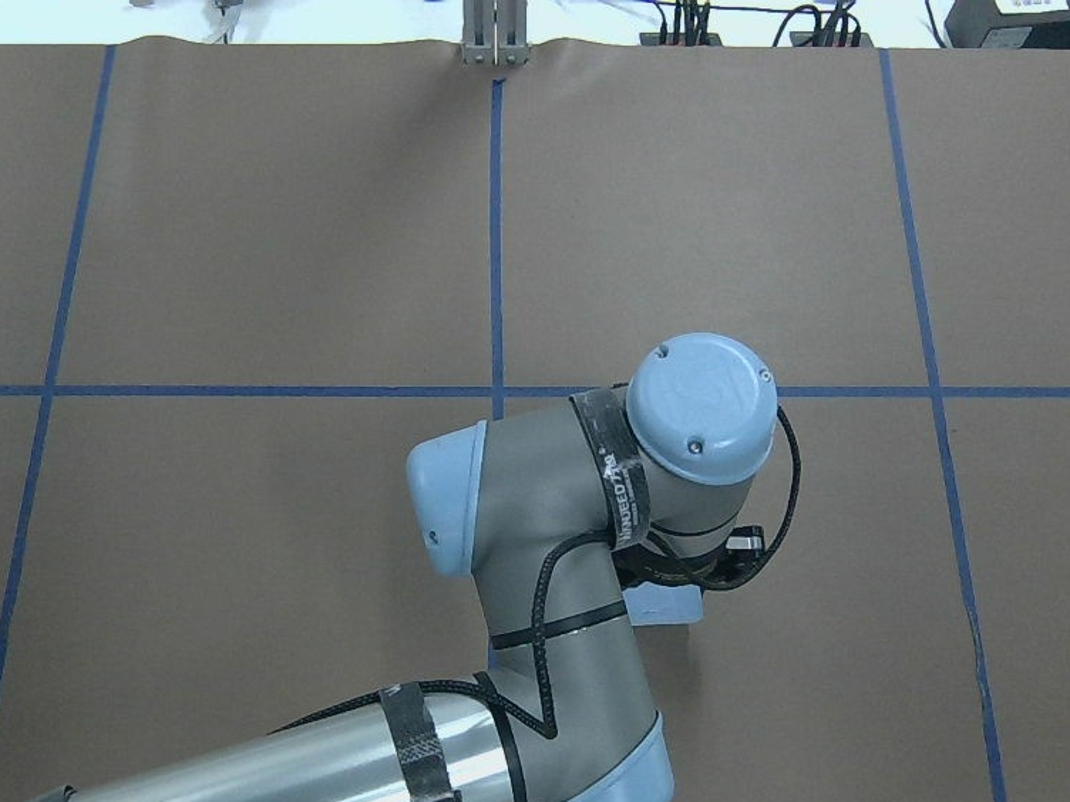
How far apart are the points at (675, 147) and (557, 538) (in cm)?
63.4
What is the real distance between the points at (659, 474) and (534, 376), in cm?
41.1
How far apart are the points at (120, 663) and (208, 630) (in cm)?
7.3
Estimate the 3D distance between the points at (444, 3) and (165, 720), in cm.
90.0
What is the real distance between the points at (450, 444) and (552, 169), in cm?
56.4
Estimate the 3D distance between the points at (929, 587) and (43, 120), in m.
0.954
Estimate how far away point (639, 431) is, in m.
0.507
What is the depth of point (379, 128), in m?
1.003
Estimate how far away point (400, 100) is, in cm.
101.8
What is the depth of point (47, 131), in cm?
98.9
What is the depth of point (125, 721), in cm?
79.1
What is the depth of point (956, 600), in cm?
83.3
